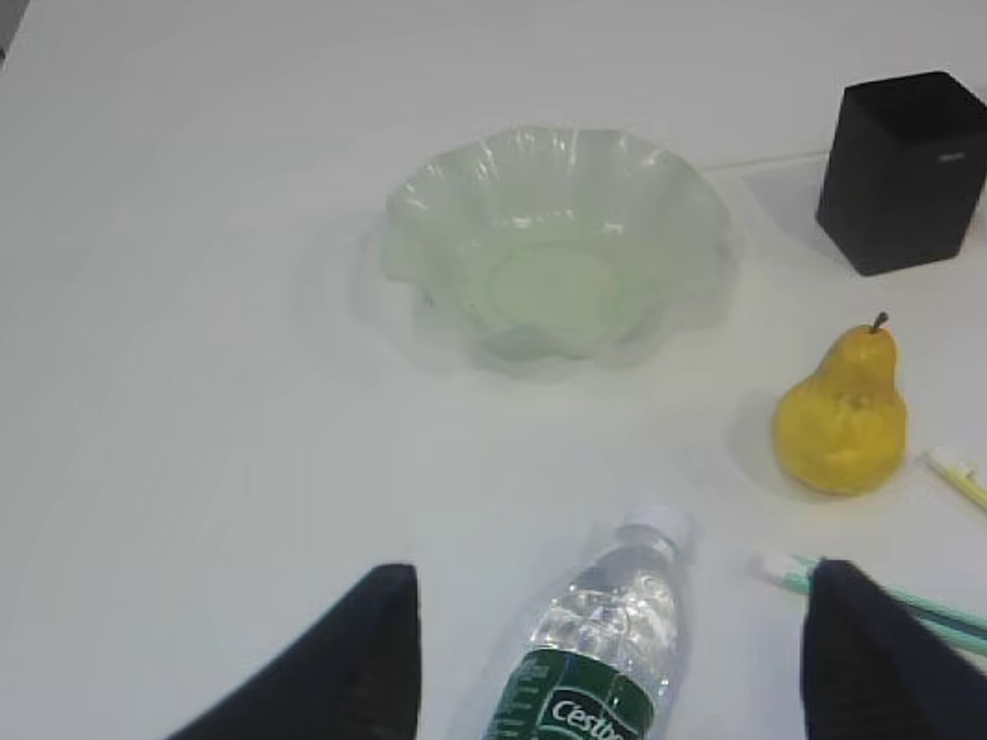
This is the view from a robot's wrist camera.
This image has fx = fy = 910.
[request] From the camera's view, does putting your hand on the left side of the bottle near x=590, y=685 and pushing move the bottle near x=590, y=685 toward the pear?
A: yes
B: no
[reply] A
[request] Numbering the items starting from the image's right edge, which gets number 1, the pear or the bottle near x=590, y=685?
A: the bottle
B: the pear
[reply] B
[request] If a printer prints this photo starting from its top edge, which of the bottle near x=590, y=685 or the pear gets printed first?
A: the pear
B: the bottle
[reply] A
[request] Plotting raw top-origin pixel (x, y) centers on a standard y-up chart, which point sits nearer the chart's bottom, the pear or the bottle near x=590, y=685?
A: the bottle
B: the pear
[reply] B
